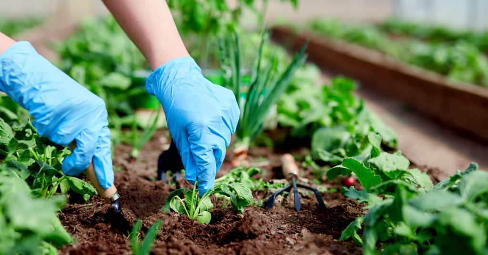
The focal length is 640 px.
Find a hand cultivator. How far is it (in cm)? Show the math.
Position in the image: (293, 178)
Edge pixels: (281, 157), (301, 208)
Apparent size = √((301 − 281)² + (208 − 157)²) = 55 px
True size ≈ 8.9 cm
Distance = focal length × true size ÷ apparent size = 640 × 8.9 ÷ 55 = 103.6 cm
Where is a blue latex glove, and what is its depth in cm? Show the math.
Position in the image: (196, 117)
Edge pixels: (176, 59), (213, 184)
Apparent size = √((213 − 176)² + (184 − 59)²) = 130 px
True size ≈ 18.1 cm
Distance = focal length × true size ÷ apparent size = 640 × 18.1 ÷ 130 = 89.1 cm
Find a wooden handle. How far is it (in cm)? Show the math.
Position in the image: (96, 182)
Edge pixels: (69, 143), (113, 201)
Apparent size = √((113 − 69)² + (201 − 143)²) = 73 px
True size ≈ 9.4 cm
Distance = focal length × true size ÷ apparent size = 640 × 9.4 ÷ 73 = 82.4 cm
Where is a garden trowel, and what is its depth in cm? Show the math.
Position in the image: (107, 195)
Edge pixels: (72, 142), (129, 230)
Apparent size = √((129 − 72)² + (230 − 142)²) = 105 px
True size ≈ 13.9 cm
Distance = focal length × true size ÷ apparent size = 640 × 13.9 ÷ 105 = 84.7 cm
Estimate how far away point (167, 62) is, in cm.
92.8
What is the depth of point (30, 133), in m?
0.906
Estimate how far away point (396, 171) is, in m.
0.847
